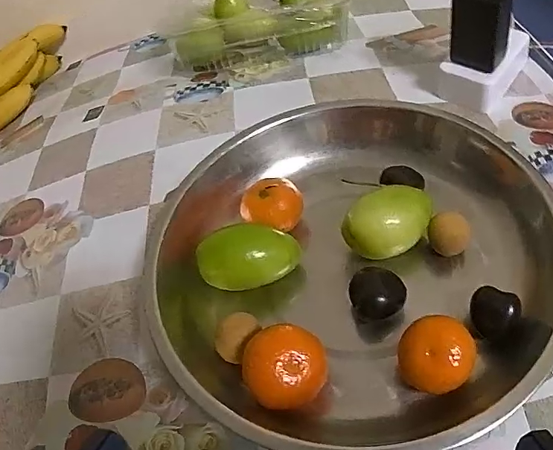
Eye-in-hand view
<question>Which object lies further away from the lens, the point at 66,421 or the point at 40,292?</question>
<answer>point at 40,292</answer>
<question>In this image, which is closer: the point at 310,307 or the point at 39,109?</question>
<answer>point at 310,307</answer>
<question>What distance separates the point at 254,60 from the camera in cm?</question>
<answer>43.1</answer>
